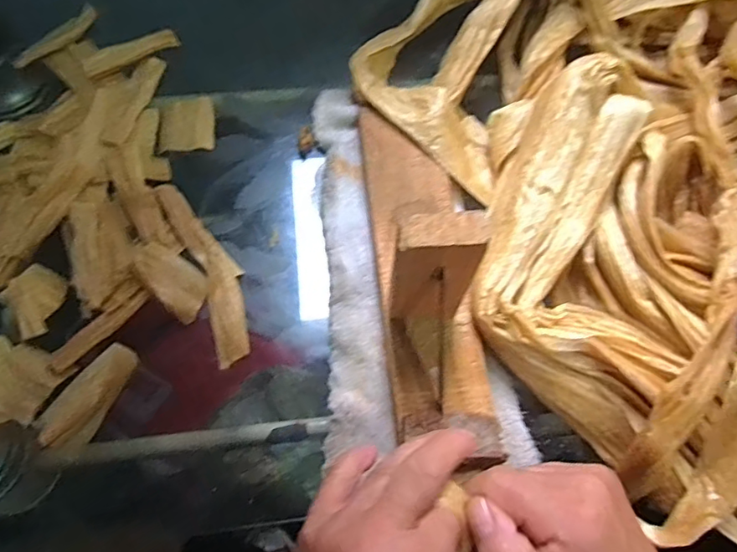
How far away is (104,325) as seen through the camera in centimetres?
34.9

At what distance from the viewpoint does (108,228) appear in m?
0.372

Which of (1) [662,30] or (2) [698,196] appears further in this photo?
(1) [662,30]

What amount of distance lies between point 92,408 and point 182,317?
0.261 feet

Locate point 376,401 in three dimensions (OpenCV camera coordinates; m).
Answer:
(0.004, 0.080, 0.343)

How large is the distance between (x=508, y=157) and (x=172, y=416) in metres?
0.445

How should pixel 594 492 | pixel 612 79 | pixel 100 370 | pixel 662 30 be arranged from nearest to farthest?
pixel 594 492 → pixel 100 370 → pixel 612 79 → pixel 662 30

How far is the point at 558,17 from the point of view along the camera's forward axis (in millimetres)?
459

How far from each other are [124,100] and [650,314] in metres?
0.406

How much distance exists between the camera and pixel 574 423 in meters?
0.344

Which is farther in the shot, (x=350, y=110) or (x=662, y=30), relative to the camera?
(x=662, y=30)

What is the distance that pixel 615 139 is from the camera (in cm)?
36.7

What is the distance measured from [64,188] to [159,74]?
0.131 metres

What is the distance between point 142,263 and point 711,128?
0.397m

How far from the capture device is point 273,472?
1.798 ft

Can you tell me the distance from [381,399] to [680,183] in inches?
10.18

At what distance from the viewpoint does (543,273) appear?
35.1cm

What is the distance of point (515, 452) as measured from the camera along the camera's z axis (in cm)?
34.0

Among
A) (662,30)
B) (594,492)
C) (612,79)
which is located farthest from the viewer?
(662,30)

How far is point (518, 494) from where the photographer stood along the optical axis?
0.258 m

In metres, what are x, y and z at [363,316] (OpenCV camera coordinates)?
(-0.004, 0.028, 0.369)

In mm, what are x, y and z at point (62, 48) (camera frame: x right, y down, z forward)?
(-256, -190, 449)

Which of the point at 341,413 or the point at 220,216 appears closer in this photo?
the point at 341,413
